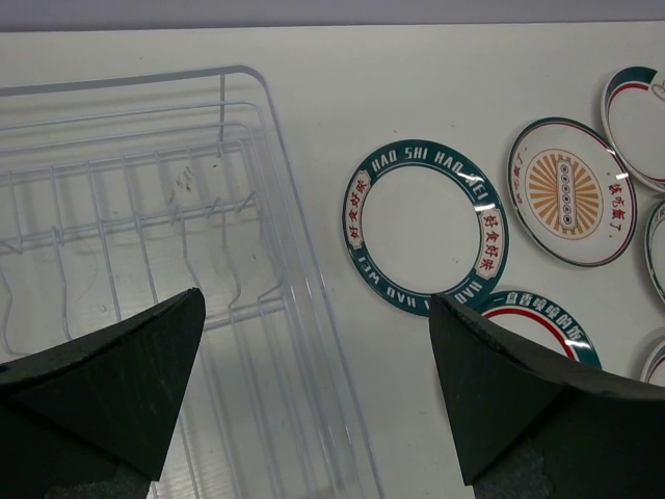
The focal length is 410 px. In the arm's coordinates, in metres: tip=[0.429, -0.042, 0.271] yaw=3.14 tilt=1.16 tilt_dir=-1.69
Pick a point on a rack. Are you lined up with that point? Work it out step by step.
Rack: pixel (156, 208)
Going straight down, the gripper lands at: (258, 338)
Error right in the image: about -0.104 m
Error up in the image: about 0.121 m
Image right, in the arm's axes = (cos(yaw), sin(yaw)) = (cos(3.14), sin(3.14)) = (-1.000, 0.002)
Image up, in the arm's axes = (-sin(yaw), cos(yaw)) = (-0.002, -1.000)
Move = error right * image right + error up * image up = -0.104 * (-1.000, 0.002) + 0.121 * (-0.002, -1.000) = (0.104, -0.121) m
Target = tip + move = (0.429, -0.042) + (0.104, -0.121) = (0.533, -0.163) m
Length of the move = sqrt(0.104^2 + (-0.121)^2) = 0.160 m
Lined up (within 0.02 m)? 0.160 >= 0.02, so no
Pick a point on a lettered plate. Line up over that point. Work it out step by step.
Lettered plate: pixel (426, 227)
Going straight down, the gripper lands at: (258, 338)
Error right in the image: about 0.182 m
Error up in the image: about 0.128 m
Image right, in the arm's axes = (cos(yaw), sin(yaw)) = (cos(3.14), sin(3.14)) = (-1.000, 0.002)
Image up, in the arm's axes = (-sin(yaw), cos(yaw)) = (-0.002, -1.000)
Move = error right * image right + error up * image up = 0.182 * (-1.000, 0.002) + 0.128 * (-0.002, -1.000) = (-0.182, -0.128) m
Target = tip + move = (0.429, -0.042) + (-0.182, -0.128) = (0.247, -0.170) m
Length of the move = sqrt((-0.182)^2 + (-0.128)^2) = 0.223 m
Lined up before the move (within 0.02 m)? 0.223 >= 0.02, so no
